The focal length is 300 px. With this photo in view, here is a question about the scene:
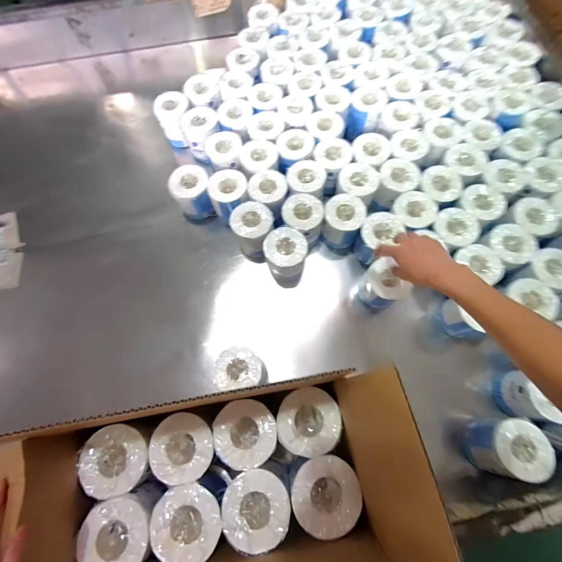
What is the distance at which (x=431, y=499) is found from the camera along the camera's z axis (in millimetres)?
258

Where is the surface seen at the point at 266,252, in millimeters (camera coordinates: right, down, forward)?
(-32, -64, 659)

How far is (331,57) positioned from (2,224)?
3.503 feet

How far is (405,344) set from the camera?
732 mm

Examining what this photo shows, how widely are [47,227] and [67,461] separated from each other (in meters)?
0.705

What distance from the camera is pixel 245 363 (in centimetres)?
58.6

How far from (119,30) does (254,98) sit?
1.881 ft

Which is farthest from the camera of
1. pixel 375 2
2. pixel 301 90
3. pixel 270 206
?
pixel 375 2

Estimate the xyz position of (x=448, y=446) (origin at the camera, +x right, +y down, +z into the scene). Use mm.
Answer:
(378, 373, 669)

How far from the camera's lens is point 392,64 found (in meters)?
0.838

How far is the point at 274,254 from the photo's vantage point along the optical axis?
0.660m

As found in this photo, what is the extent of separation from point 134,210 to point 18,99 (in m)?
0.769

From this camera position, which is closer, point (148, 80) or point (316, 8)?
point (316, 8)

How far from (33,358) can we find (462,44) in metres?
1.517

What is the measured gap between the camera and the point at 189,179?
2.405 feet

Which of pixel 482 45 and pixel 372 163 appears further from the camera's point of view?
pixel 482 45

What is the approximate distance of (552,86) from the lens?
2.539 feet

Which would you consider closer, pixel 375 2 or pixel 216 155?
pixel 216 155

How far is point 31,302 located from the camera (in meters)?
0.824

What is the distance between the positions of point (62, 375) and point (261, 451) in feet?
2.459

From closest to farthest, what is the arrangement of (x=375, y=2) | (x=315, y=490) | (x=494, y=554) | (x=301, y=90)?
(x=315, y=490), (x=301, y=90), (x=375, y=2), (x=494, y=554)

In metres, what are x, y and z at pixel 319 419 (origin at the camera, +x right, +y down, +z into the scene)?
(0.058, 0.209, 0.446)

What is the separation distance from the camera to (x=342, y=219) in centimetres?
68.7
